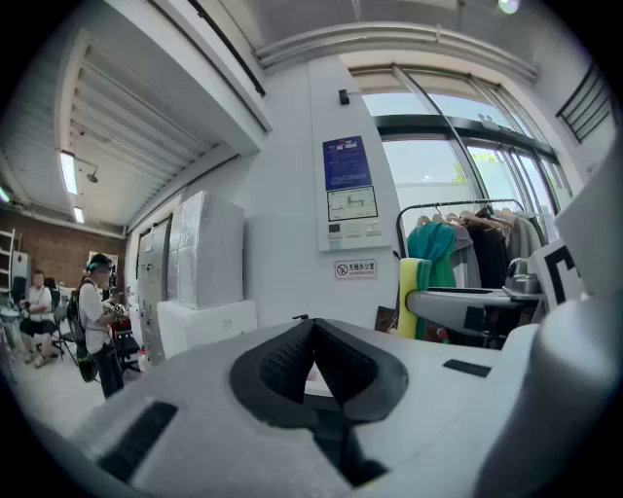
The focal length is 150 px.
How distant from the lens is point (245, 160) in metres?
1.321

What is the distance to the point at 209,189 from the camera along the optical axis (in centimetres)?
144.3

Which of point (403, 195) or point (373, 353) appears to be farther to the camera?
point (403, 195)

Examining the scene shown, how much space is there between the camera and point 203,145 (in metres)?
1.332

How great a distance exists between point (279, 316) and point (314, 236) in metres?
0.591

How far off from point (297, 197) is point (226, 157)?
1132mm

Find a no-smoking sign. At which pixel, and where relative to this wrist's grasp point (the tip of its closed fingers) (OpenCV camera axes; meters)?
(355, 269), offset (0.252, 0.077, 0.741)

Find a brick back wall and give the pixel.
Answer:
(49,254)

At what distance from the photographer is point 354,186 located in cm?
89.0

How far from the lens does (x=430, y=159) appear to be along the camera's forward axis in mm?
1132

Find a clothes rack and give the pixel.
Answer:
(458,206)

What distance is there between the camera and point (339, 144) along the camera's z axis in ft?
3.222

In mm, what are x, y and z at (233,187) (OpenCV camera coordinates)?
(-787, -610, 1301)

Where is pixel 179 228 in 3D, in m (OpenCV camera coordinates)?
(-0.876, -0.133, 0.773)

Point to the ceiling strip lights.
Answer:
(68, 171)

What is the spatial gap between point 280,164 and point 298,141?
0.285 meters

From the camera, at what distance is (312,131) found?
1093 mm

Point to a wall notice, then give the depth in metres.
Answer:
(348, 189), 0.898 metres

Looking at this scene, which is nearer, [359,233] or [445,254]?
[445,254]

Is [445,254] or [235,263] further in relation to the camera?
[235,263]

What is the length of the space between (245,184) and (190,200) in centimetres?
58.4

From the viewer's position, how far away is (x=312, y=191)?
1.018m
